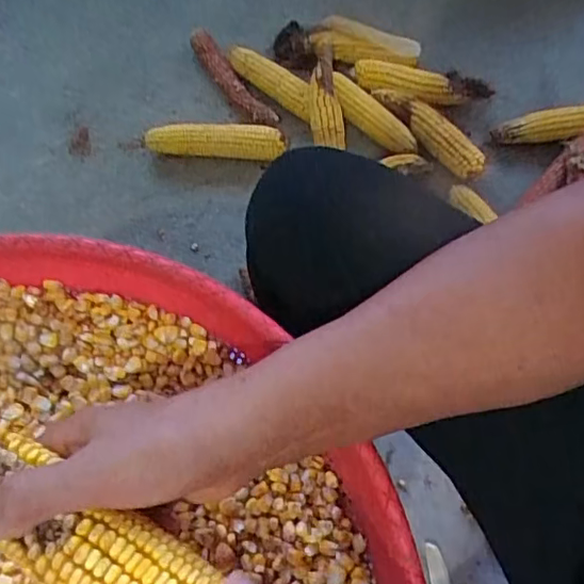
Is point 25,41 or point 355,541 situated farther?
point 25,41

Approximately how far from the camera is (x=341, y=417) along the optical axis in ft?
0.96

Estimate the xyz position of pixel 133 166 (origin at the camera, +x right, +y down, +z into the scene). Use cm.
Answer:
(-23.8, -18.8, 91.0)

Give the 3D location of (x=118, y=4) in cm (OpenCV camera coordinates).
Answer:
(-29.2, -48.4, 101.9)

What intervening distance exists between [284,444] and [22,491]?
0.379ft

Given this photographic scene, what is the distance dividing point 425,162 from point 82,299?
62.6cm

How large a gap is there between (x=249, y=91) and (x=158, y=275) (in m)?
0.63

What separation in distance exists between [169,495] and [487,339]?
0.543 feet

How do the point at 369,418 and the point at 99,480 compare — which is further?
the point at 369,418

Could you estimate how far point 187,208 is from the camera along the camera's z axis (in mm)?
889

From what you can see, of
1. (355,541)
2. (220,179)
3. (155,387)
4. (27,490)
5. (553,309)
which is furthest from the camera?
(220,179)

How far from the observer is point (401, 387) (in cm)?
29.4

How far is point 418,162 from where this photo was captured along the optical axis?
35.08 inches

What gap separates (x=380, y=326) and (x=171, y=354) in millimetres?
158

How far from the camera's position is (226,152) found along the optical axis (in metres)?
0.89

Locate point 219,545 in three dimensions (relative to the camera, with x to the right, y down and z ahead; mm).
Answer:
(-42, 145, 347)

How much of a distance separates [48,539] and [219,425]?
0.09m

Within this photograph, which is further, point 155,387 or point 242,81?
point 242,81

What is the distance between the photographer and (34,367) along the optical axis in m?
0.39

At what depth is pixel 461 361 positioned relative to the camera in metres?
0.29

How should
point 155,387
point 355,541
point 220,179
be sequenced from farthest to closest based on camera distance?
1. point 220,179
2. point 155,387
3. point 355,541

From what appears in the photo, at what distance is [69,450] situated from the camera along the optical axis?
294mm

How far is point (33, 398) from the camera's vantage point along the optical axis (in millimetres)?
382
